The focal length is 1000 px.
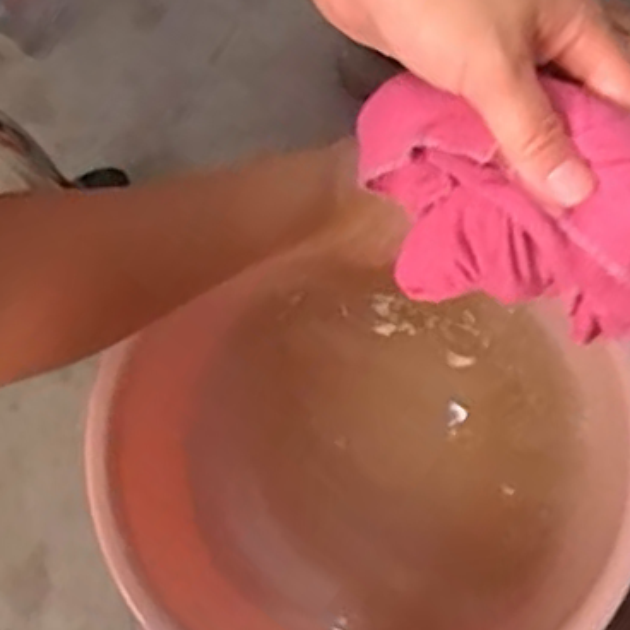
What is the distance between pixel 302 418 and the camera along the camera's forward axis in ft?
2.483

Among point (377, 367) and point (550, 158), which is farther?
point (377, 367)

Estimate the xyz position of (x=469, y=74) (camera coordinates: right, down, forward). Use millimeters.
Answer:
(49, -75, 312)

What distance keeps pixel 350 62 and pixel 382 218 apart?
284 mm

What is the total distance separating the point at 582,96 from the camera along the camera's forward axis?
13.06 inches

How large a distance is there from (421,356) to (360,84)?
239 millimetres

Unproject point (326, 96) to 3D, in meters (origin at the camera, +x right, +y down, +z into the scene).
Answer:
(0.010, -0.190, 0.873)

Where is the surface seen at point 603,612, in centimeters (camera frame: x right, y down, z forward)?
(18.2, 18.8, 62.8)

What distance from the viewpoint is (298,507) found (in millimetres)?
757

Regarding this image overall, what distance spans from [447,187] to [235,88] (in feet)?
1.744

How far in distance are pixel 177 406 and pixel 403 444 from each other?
6.79 inches

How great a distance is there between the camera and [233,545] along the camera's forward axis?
76.4cm

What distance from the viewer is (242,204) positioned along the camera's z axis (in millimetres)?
503

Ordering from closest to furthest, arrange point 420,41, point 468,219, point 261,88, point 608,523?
point 420,41
point 468,219
point 608,523
point 261,88

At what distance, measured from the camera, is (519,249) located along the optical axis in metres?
0.370

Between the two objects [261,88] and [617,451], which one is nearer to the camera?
[617,451]

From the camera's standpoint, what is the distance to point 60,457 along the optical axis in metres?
0.795

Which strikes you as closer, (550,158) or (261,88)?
(550,158)

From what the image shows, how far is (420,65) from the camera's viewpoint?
0.318 meters

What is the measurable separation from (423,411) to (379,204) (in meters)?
0.211

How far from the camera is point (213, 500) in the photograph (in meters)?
0.768

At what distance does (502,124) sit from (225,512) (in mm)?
508

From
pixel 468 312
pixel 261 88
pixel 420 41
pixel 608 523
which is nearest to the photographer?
pixel 420 41
